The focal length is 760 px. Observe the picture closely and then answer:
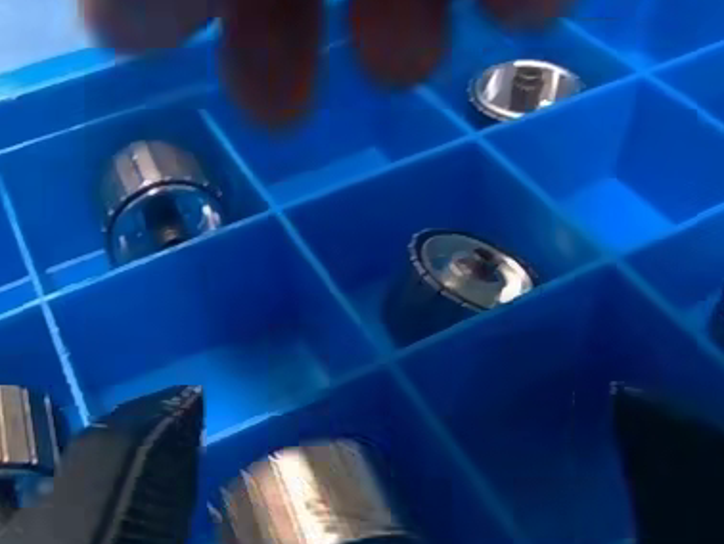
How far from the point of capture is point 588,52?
8.60 inches

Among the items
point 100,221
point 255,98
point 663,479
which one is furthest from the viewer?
point 100,221

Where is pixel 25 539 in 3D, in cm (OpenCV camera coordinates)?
(-3.0, 2.4, 6.4)

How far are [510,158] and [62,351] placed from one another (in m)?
0.117

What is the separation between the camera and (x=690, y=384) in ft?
0.488

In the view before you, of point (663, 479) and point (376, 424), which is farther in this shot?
point (376, 424)

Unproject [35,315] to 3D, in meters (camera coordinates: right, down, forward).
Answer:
(-0.065, 0.009, 0.147)

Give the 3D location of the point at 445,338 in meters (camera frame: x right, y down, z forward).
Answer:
(0.016, 0.013, 0.145)

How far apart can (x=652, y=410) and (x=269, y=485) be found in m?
0.065

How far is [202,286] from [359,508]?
6.5 cm

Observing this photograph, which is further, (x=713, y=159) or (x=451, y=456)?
(x=713, y=159)

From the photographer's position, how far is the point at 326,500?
125 millimetres

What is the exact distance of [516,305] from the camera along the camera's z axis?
0.150m

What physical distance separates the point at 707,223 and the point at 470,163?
0.179ft

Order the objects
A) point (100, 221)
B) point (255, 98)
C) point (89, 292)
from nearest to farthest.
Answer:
point (255, 98)
point (89, 292)
point (100, 221)

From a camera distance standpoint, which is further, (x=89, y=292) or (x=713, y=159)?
(x=713, y=159)

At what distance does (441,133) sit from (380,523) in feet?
0.363

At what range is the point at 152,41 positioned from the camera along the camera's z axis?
94 millimetres

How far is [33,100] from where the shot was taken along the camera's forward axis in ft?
0.562

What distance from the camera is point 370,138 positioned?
0.746 feet

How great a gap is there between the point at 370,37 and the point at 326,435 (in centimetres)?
7.1

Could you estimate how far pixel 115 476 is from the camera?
71 millimetres

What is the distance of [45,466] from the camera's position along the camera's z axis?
0.131 metres
